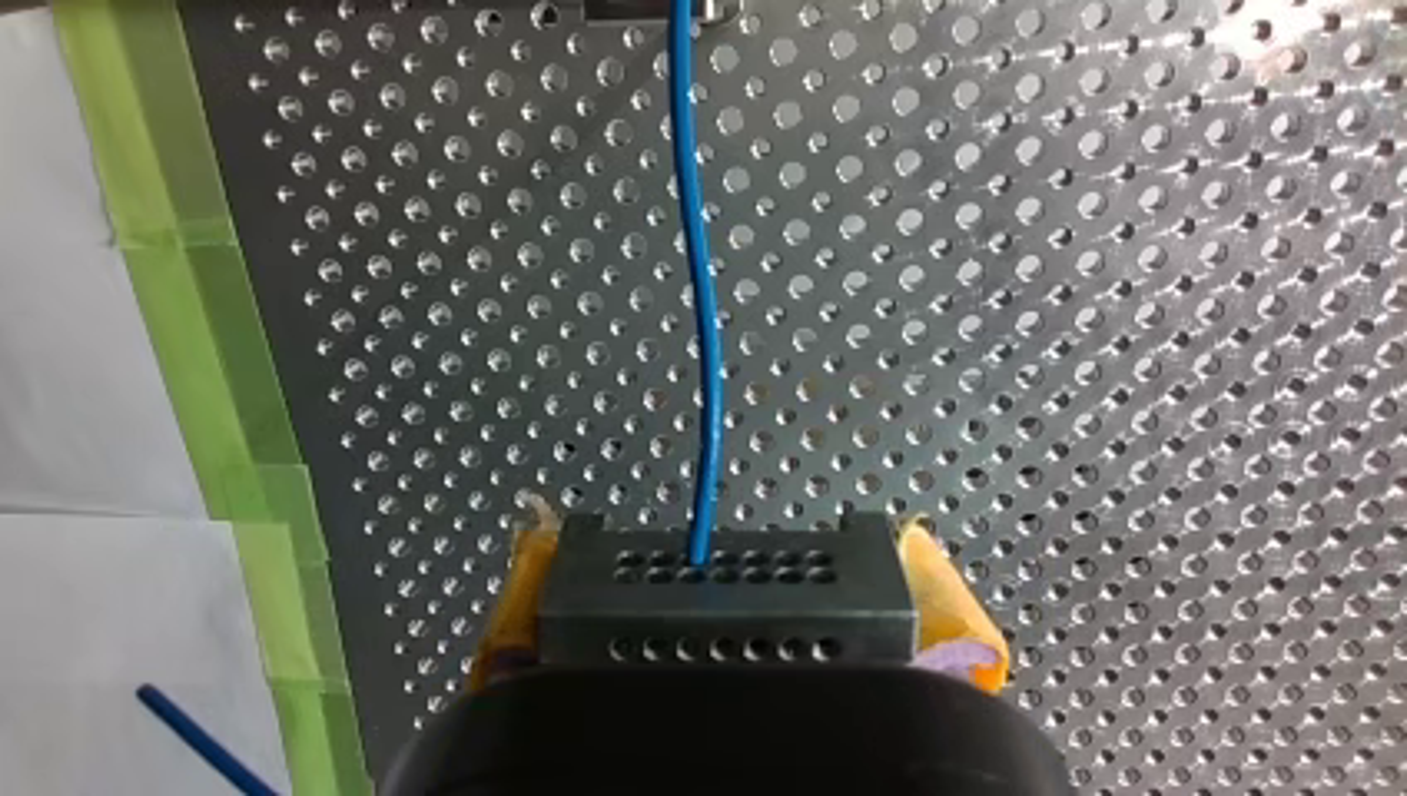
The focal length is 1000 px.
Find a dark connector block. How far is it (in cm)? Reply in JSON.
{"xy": [731, 611], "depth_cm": 10.3}
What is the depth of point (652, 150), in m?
0.353
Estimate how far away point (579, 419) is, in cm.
39.5
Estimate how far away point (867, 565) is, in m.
0.111
